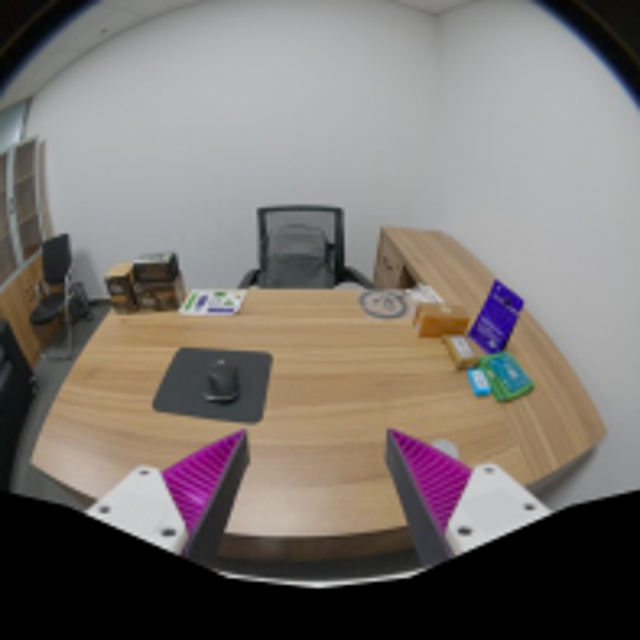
Question: Give me the range from the camera to the spot at pixel (459, 264).
Answer: Approximately 126 cm

Question: distance camera the spot at pixel (397, 339)
Answer: Approximately 77 cm

Question: Which one is farther, camera-wise: the spot at pixel (352, 264) or the spot at pixel (342, 492)?
Answer: The spot at pixel (352, 264)

Question: Is the camera more than 20 cm away from the spot at pixel (384, 475)?
Answer: Yes

Question: Can you tell how far the spot at pixel (258, 112) is from the camera?
Answer: Approximately 144 cm

Question: Estimate the real-world distance between the spot at pixel (258, 112) and the spot at pixel (342, 492).
Answer: Approximately 199 cm

Question: I want to know how far the spot at pixel (459, 264) is from the spot at pixel (332, 196).
Answer: Approximately 101 cm

Question: Taking depth into account, what's the distance between the spot at pixel (384, 475) and the spot at pixel (352, 264)?
Answer: Approximately 184 cm

